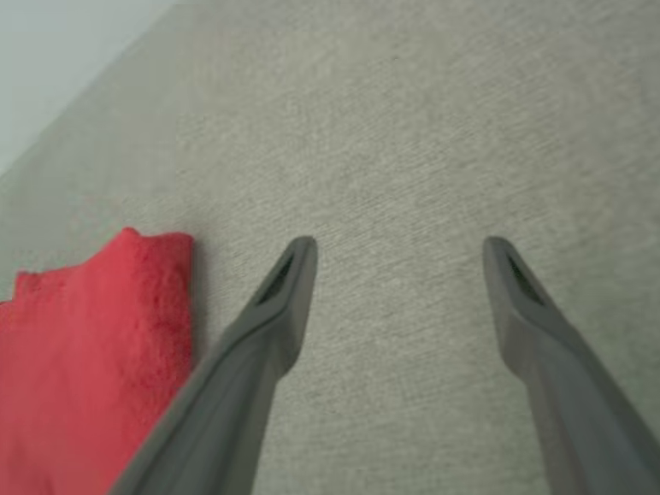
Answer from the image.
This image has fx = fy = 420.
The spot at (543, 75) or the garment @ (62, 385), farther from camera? The garment @ (62, 385)
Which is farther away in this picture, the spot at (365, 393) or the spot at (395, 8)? The spot at (395, 8)
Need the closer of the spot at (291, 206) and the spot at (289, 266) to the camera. The spot at (289, 266)
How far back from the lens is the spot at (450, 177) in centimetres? Approximately 16.0 cm
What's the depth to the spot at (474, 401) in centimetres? Approximately 14.1 cm
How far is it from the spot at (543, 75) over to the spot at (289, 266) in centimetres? Approximately 12.5 cm
